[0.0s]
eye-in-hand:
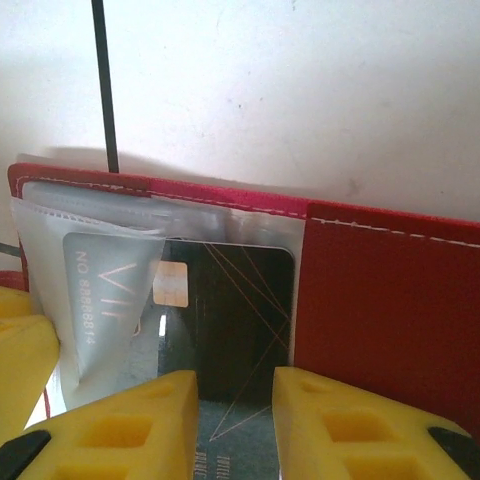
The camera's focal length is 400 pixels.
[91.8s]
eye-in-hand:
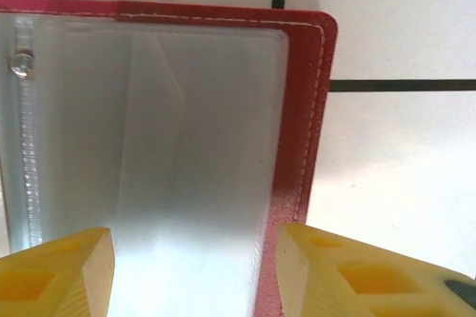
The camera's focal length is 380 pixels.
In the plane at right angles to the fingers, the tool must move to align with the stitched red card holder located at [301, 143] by 3 cm to the right and 2 cm up.
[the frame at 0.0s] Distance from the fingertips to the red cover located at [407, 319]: 4 cm.
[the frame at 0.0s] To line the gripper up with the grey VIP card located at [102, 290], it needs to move 3 cm to the left.
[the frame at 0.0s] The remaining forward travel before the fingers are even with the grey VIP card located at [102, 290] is 2 cm.
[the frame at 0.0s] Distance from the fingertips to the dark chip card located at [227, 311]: 2 cm.
